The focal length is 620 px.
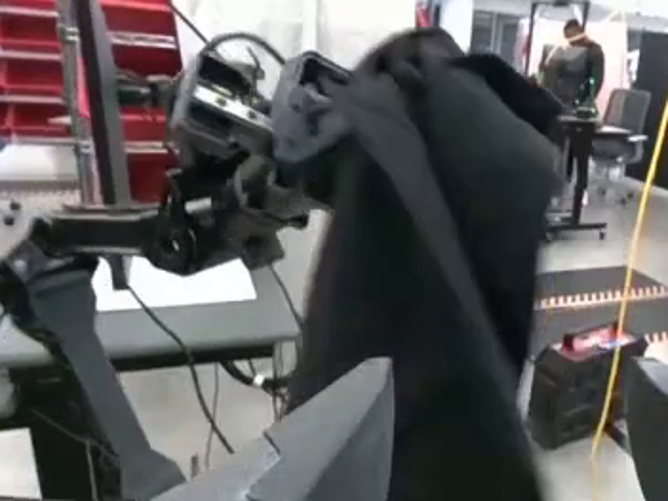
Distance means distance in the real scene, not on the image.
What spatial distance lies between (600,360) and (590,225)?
2.698 m

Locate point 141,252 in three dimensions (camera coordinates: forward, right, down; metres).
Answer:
(0.580, -0.164, 0.003)

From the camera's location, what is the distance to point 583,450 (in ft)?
7.394

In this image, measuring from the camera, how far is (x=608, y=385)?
87.64 inches

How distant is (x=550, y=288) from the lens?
11.831ft

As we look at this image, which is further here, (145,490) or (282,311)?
(282,311)

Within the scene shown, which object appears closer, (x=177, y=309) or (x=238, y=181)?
(x=238, y=181)

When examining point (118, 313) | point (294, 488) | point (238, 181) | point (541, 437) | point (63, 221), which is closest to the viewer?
point (294, 488)

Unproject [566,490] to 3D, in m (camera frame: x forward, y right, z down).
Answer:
(2.041, 0.818, 0.852)

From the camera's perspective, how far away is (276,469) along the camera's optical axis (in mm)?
68

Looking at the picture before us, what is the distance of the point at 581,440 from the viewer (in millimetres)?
2283

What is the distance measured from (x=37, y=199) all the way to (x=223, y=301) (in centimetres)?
365.7

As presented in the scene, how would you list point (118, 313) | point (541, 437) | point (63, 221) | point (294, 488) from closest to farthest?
point (294, 488), point (63, 221), point (118, 313), point (541, 437)

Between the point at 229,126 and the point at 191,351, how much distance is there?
0.665m

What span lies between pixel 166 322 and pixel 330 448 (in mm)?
1021

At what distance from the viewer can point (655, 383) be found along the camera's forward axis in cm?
8.4

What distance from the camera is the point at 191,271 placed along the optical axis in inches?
20.68

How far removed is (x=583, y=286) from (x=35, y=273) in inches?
136.27

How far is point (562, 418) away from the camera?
219.2 cm

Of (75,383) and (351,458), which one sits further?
(75,383)

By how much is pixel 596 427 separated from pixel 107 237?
7.238 feet

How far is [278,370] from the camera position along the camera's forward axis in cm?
152.5

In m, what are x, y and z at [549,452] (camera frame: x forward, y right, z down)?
(2.250, 0.829, 0.782)
